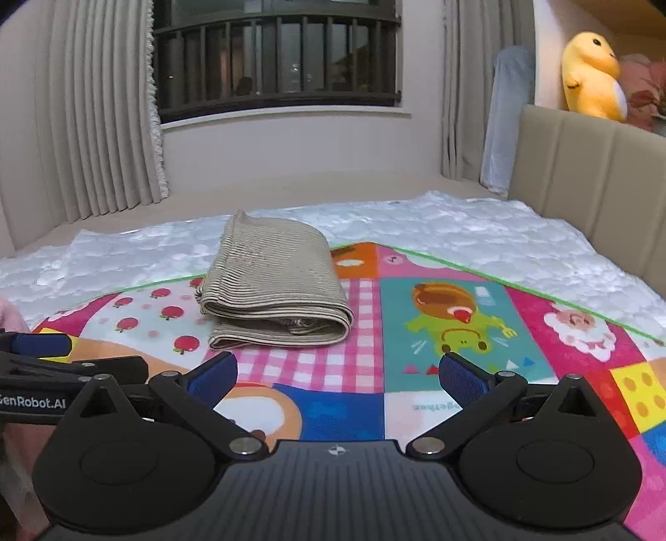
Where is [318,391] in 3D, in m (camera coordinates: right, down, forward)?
(-0.017, 0.101, 0.275)

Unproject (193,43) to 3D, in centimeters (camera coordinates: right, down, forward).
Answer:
(-72.8, -120.9, 110.9)

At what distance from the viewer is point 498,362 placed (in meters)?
0.292

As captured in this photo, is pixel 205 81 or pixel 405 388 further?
pixel 205 81

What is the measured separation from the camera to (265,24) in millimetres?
1138

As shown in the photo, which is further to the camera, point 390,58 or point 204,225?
point 390,58

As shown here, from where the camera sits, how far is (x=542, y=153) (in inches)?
27.05

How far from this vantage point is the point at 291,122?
1.363m

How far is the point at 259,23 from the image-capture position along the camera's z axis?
3.703 feet

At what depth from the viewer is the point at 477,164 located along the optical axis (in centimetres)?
149.3

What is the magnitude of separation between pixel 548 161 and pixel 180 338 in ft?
3.056

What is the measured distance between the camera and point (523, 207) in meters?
0.752

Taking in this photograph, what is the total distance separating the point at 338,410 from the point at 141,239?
0.586 m

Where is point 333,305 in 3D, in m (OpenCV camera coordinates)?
(-0.004, 0.024, 0.324)

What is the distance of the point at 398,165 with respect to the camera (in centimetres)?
157.4

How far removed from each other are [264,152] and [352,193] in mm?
532

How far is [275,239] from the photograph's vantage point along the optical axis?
0.390 meters

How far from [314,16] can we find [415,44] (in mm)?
538

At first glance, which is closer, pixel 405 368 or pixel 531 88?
pixel 405 368

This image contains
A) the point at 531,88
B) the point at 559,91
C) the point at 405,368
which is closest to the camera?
the point at 405,368

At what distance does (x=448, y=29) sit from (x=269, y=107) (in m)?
1.032

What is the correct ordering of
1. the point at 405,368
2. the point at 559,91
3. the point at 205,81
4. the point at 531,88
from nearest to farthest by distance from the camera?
the point at 405,368 → the point at 559,91 → the point at 531,88 → the point at 205,81

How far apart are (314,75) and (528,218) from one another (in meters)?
1.260
